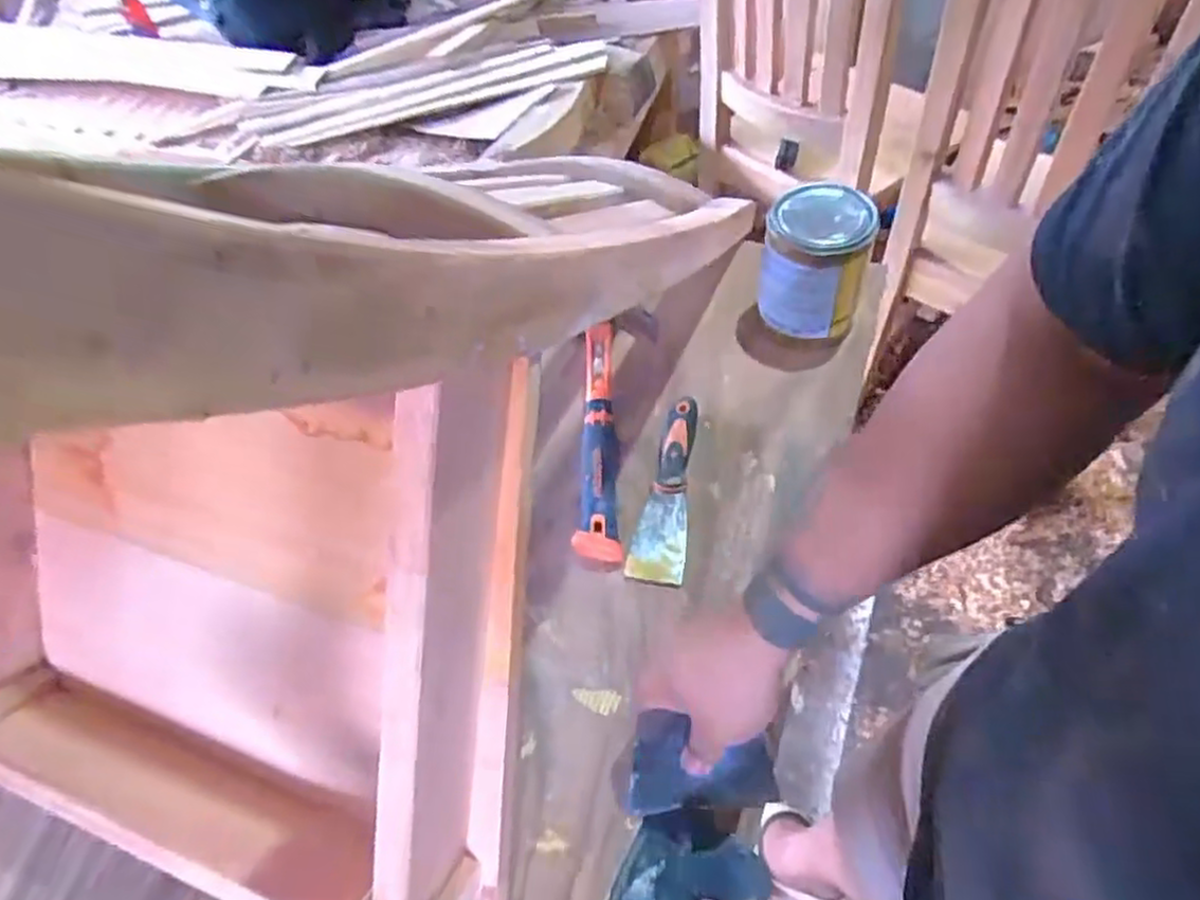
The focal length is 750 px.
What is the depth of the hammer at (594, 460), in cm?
74.2
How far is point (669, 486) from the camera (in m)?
0.69
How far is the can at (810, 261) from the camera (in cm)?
77.1
